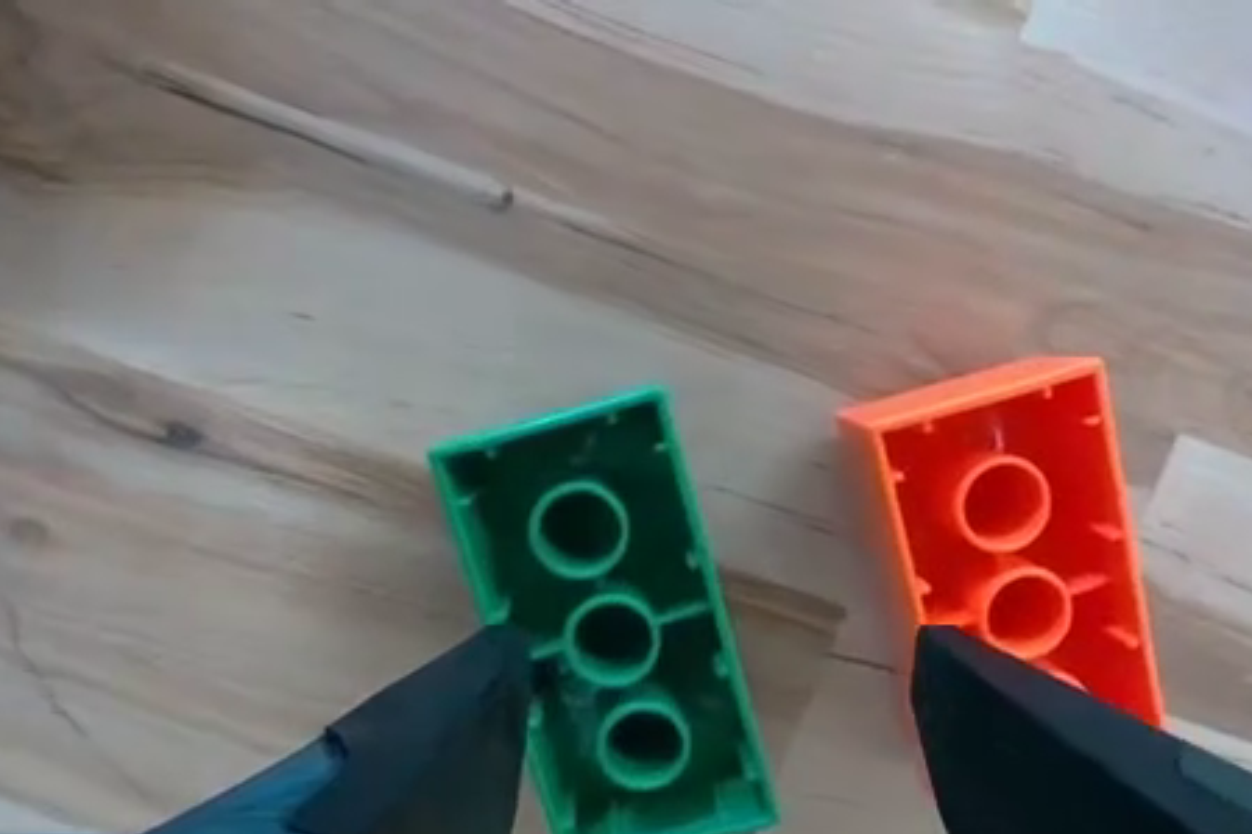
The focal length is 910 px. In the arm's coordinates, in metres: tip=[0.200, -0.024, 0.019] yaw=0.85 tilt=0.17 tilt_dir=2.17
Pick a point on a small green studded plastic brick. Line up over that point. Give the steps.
Small green studded plastic brick: pixel (600, 620)
Where the gripper would land: (720, 626)
Offset right in the image ~ -0.016 m
Offset up in the image ~ 0.000 m
Image right, in the arm's axes = (cos(yaw), sin(yaw)) = (cos(0.85), sin(0.85)) = (0.660, 0.751)
Image up, in the arm's axes = (-sin(yaw), cos(yaw)) = (-0.751, 0.660)
Move = offset right * image right + offset up * image up = -0.016 * (0.660, 0.751) + 0.000 * (-0.751, 0.660) = (-0.011, -0.012) m
Goal = tip + move = (0.200, -0.024) + (-0.011, -0.012) = (0.189, -0.036) m
Distance to move = sqrt((-0.011)**2 + (-0.012)**2) = 0.016 m
Lined up to begin with (within 0.02 m)? 0.016 < 0.02, so yes
